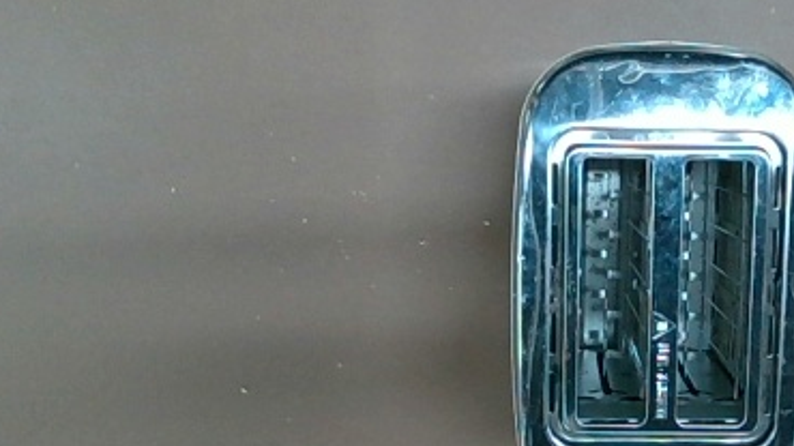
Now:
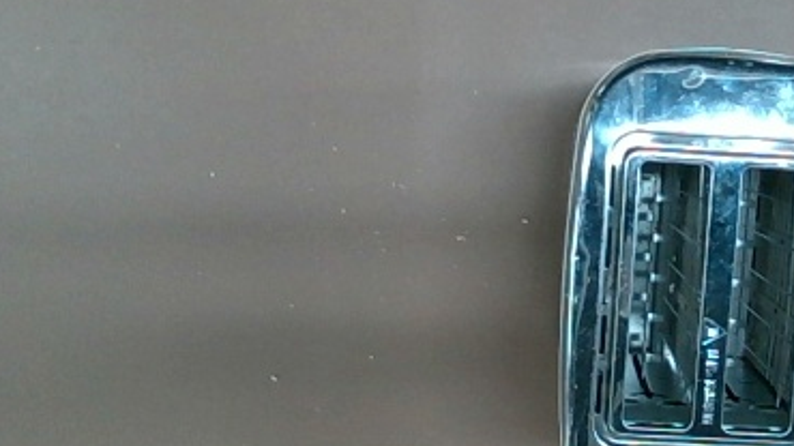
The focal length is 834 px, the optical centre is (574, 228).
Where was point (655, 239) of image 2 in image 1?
[612, 235]
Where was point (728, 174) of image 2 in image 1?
[670, 167]
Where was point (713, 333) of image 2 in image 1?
[662, 327]
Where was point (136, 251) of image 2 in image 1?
[101, 270]
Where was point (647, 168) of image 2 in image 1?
[593, 164]
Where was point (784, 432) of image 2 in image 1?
[739, 423]
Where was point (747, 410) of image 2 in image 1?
[704, 403]
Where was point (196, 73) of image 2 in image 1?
[152, 90]
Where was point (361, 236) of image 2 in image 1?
[324, 246]
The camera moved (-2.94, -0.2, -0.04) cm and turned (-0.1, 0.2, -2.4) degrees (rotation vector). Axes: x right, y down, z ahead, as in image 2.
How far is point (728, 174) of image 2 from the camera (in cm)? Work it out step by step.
Match in image 1: (670, 167)
Lens distortion: small
Without the rotation = (670, 167) rotated by (0.1, -0.2, 2.4) degrees = (670, 170)
Disparity in x = 670 − 728 = -58 px
Pixels from centre = 670 − 574 = 96 px
Depth = (focal length × move right − pixels from centre × move ahead) / disparity = (834 × (-2.94) − 96 × (-0.04)) / (-58) = (-2451.96 − (-3.84)) / (-58) = -2448.12 / (-58) = 42.2 cm
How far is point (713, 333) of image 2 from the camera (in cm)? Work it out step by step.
Match in image 1: (662, 327)
Lens distortion: small
Without the rotation = (662, 327) rotated by (0.1, -0.2, 2.4) degrees = (655, 329)
Disparity in x = 655 − 713 = -58 px
Pixels from centre = 655 − 574 = 81 px
Depth = (focal length × move right − pixels from centre × move ahead) / disparity = (834 × (-2.94) − 81 × (-0.04)) / (-58) = (-2451.96 − (-3.24)) / (-58) = -2448.72 / (-58) = 42.2 cm
